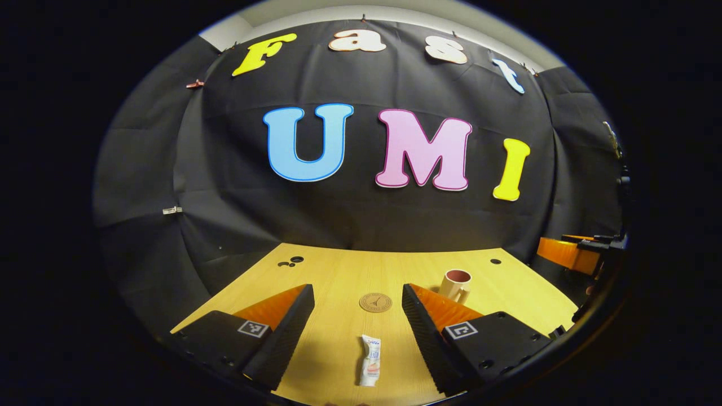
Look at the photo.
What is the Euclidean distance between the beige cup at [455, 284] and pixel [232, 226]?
They're about 31.7 inches apart.
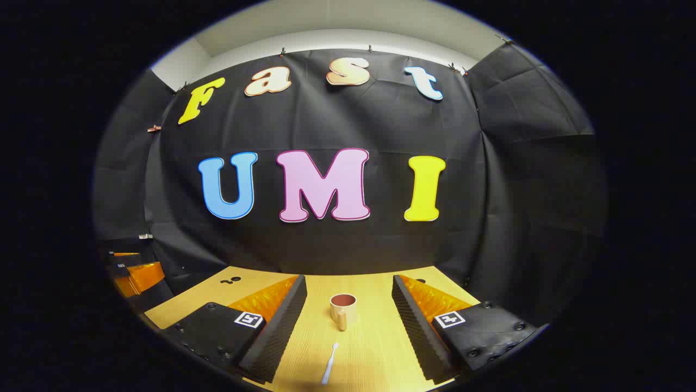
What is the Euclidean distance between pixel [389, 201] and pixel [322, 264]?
They're about 16.9 inches apart.
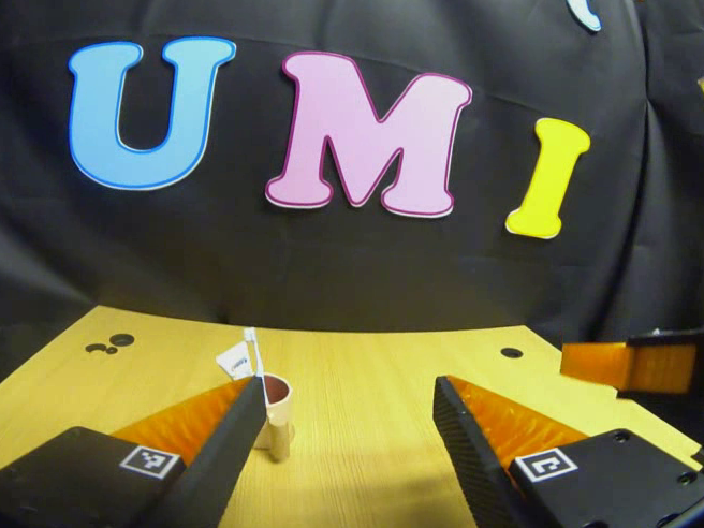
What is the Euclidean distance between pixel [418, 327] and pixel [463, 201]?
They're about 12.4 inches apart.
